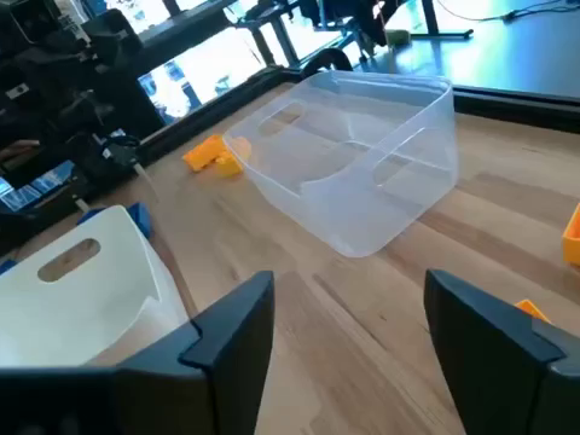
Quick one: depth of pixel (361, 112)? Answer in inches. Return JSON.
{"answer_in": 15.9}
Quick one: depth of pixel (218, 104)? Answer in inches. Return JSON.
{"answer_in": 29.6}
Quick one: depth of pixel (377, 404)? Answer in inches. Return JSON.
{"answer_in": 8.1}
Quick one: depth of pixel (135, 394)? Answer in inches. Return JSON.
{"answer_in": 1.6}
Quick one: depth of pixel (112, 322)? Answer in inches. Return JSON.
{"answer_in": 14.6}
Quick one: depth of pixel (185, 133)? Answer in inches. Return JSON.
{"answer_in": 28.7}
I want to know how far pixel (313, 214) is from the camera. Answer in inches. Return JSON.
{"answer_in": 11.2}
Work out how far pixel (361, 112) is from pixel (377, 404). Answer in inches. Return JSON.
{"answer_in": 11.4}
